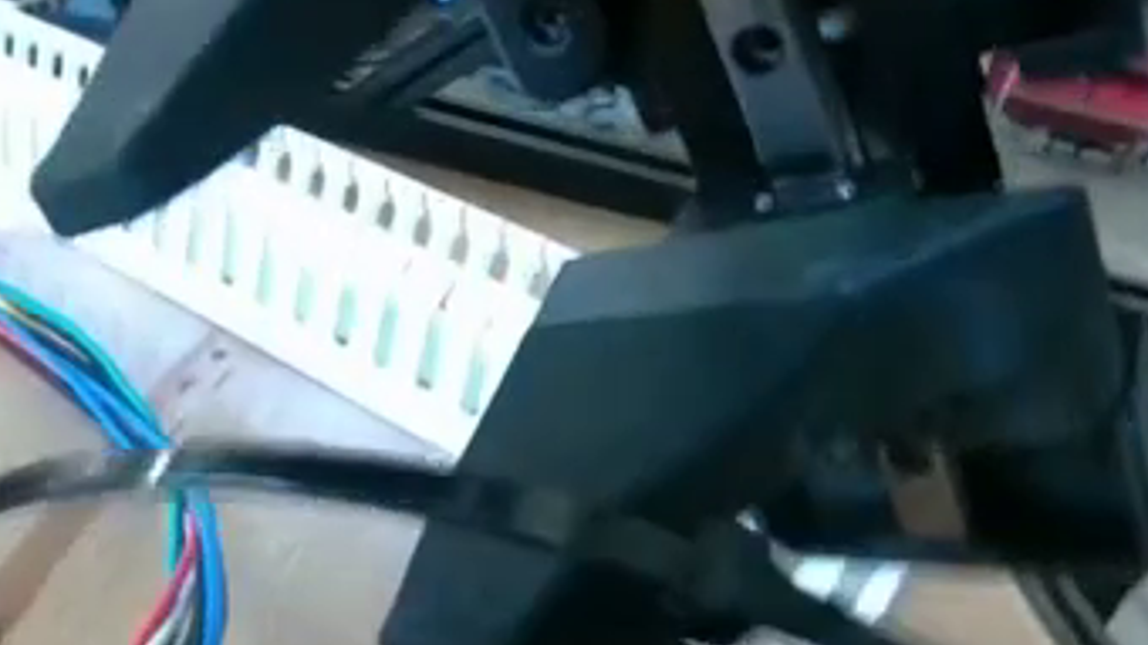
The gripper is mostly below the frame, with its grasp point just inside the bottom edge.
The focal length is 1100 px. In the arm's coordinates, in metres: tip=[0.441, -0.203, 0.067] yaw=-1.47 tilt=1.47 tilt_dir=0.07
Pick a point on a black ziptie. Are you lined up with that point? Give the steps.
Black ziptie: pixel (25, 639)
Spot straight below the gripper: below the picture
Error right in the picture ≈ -0.067 m
Error up in the picture ≈ 0.068 m
Picture right, in the arm's axes = (cos(yaw), sin(yaw)) = (cos(-1.47), sin(-1.47)) = (0.101, -0.995)
Picture up, in the arm's axes = (-sin(yaw), cos(yaw)) = (0.995, 0.101)
Move = error right × picture right + error up × picture up = -0.067 × (0.101, -0.995) + 0.068 × (0.995, 0.101) = (0.061, 0.074) m
Target = tip + move = (0.441, -0.203) + (0.061, 0.074) = (0.502, -0.129) m
Length of the move = √(0.061² + 0.074²) = 0.096 m
Lined up (within 0.02 m)? 0.096 ≥ 0.02, so no
